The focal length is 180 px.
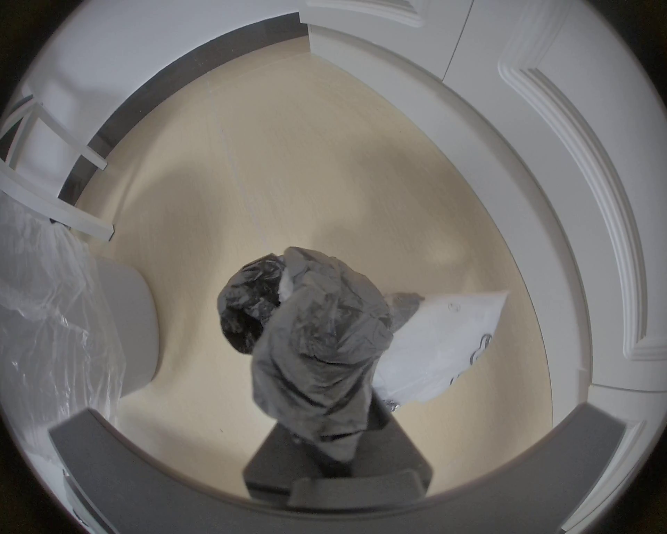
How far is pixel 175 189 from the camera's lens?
0.673 ft

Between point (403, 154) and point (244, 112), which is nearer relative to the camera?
point (403, 154)

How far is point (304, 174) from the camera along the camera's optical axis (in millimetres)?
199

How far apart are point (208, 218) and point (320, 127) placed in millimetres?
194

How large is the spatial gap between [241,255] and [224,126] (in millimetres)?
244

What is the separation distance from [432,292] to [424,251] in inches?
1.70

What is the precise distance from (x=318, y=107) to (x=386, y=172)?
163 millimetres

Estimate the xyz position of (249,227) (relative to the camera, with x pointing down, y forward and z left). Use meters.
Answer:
(-0.045, 0.188, 0.094)

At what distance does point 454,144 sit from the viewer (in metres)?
0.173

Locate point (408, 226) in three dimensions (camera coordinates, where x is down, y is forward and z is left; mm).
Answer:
(-45, 184, -81)

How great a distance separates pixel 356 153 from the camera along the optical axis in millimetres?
203

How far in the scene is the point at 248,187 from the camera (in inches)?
7.78

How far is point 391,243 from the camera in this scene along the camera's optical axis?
18.1cm

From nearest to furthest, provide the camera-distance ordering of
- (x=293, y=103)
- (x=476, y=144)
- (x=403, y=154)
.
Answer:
(x=476, y=144) → (x=403, y=154) → (x=293, y=103)

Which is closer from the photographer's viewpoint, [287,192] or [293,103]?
[287,192]

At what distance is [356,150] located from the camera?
0.204m

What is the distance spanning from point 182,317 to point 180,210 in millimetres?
147

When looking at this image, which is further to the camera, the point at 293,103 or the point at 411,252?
the point at 293,103

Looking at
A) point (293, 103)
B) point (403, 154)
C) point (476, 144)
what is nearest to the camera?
point (476, 144)

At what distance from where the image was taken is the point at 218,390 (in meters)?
0.154

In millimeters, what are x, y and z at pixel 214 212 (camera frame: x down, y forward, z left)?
(-69, 194, 148)

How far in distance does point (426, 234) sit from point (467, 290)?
0.253 feet

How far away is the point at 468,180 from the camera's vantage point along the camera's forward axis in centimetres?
18.9
